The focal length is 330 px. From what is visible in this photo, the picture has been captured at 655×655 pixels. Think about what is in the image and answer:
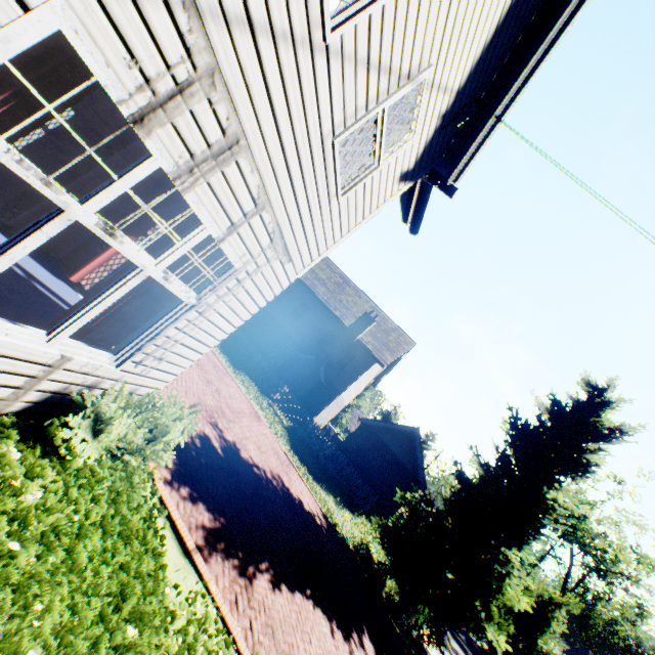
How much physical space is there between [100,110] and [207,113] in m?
6.52

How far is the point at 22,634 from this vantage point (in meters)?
2.20

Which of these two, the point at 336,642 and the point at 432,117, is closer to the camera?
the point at 432,117

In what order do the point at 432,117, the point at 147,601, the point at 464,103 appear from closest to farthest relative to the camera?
the point at 147,601
the point at 432,117
the point at 464,103

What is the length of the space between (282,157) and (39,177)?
6.74 feet

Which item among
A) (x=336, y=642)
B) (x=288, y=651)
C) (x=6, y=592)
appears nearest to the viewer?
(x=6, y=592)

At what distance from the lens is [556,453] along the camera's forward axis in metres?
14.2

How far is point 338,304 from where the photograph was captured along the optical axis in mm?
25422

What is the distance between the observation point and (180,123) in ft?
8.07

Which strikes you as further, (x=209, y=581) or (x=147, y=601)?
(x=209, y=581)

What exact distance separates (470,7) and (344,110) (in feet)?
6.27

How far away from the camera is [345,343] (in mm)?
22891

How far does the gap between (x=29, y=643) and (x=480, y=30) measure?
23.7 ft

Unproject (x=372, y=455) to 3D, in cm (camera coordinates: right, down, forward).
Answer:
(287, 828, 2111)

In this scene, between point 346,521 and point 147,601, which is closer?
point 147,601

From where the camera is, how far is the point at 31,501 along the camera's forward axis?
2932mm

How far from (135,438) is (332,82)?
4.75 meters

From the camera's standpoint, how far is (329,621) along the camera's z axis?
7.80 m

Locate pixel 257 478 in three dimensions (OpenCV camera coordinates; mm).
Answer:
(-2047, 4408, 9562)

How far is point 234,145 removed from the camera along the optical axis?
291 cm

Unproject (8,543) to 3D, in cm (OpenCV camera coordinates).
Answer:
(-241, 163, 247)

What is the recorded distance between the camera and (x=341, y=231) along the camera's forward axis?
5438 mm

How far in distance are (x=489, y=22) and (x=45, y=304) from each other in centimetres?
778
